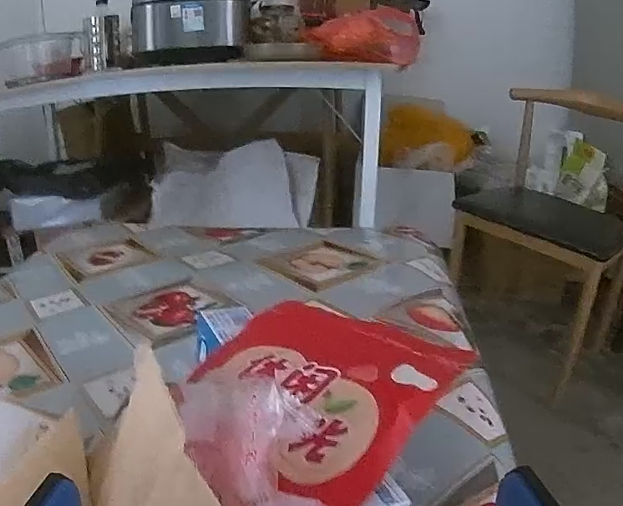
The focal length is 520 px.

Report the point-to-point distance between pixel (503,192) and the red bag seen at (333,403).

The segment joining pixel (503,192) and the red bag seen at (333,403) has a length of 1230 mm.

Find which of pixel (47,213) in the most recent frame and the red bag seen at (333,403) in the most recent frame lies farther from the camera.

In terms of distance to the camera, between pixel (47,213) in the most recent frame and the red bag seen at (333,403) in the most recent frame the larger belongs to pixel (47,213) in the most recent frame.

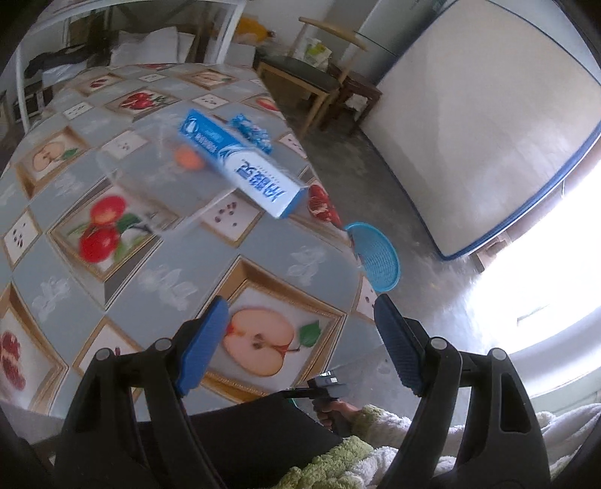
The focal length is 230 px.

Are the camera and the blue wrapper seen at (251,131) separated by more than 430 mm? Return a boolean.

False

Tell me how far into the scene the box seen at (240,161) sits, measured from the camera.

The distance from the camera to the box seen at (240,161) comes out to 257 mm.

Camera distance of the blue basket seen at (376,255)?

Relative to the camera, the blue basket seen at (376,255) sits at a depth of 819 mm.

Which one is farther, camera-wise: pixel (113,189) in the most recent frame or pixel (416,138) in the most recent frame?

Comparing pixel (416,138) in the most recent frame and pixel (113,189) in the most recent frame, the more distant object is pixel (416,138) in the most recent frame.

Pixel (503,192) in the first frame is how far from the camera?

Measured from the camera, pixel (503,192) in the first frame is 1321 mm away.

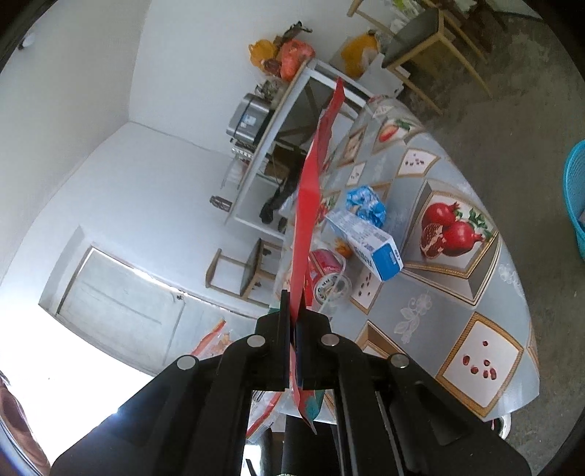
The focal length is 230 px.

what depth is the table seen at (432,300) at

The range from the camera to the table seen at (432,300) is 186 mm.

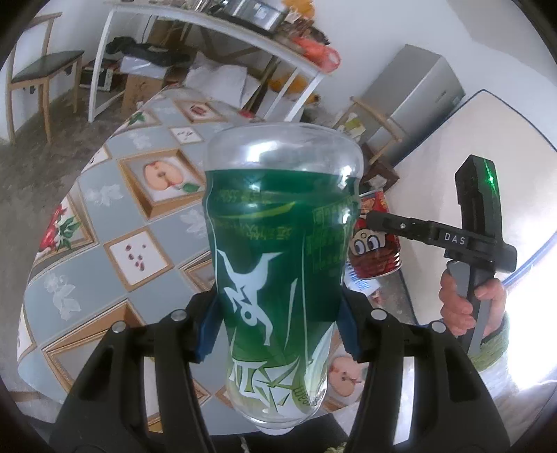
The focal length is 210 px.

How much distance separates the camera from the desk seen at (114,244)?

Measured from the camera, the desk seen at (114,244) is 197 mm away.

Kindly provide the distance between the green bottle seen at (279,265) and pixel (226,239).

Going straight from the green bottle seen at (279,265) to pixel (226,239) covers 23 mm.

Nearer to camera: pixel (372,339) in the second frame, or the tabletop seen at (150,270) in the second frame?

Of the tabletop seen at (150,270) in the second frame and pixel (372,339) in the second frame, the one nearer the lens is the tabletop seen at (150,270) in the second frame.

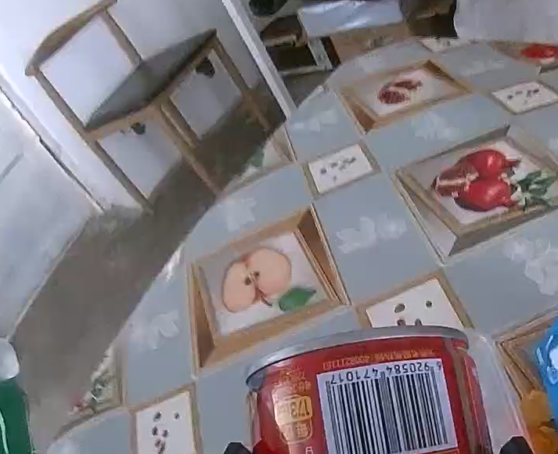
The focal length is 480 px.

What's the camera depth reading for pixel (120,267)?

Along the camera's viewing axis, pixel (120,267) is 1539 mm out.

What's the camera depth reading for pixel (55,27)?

In this image, the depth of pixel (55,27) is roughly 1421 mm.

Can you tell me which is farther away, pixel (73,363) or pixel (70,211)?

Of pixel (73,363) and pixel (70,211), the one sitting further away is pixel (70,211).

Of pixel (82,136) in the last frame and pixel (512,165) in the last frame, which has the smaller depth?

From the camera's viewpoint, the closer of pixel (82,136) in the last frame and pixel (512,165) in the last frame is pixel (512,165) in the last frame.

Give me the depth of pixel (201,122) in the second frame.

The distance from the camera to pixel (201,122) in the second frame is 259 mm.

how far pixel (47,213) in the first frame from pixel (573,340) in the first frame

Pixel (47,213) in the first frame and pixel (573,340) in the first frame sit about 1385 mm from each other.

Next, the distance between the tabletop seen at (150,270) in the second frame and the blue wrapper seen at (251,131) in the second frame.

Measured in 3D, the distance from the tabletop seen at (150,270) in the second frame to the blue wrapper seen at (251,131) in the second frame is 230 mm.

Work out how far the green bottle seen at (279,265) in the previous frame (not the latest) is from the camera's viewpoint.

The depth of the green bottle seen at (279,265) in the previous frame (not the latest) is 78 mm.

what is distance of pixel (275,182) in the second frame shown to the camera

The camera depth at pixel (275,182) in the second frame shown is 252 mm.

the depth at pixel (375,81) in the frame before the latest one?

The estimated depth of pixel (375,81) in the frame before the latest one from the camera is 1793 mm.

